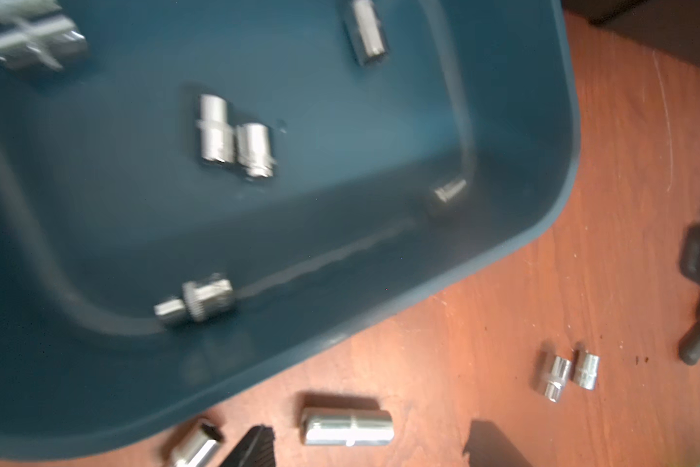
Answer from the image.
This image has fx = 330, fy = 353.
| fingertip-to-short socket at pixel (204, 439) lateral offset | 74 millimetres to the left. |
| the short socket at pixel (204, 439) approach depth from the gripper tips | 28 millimetres. |
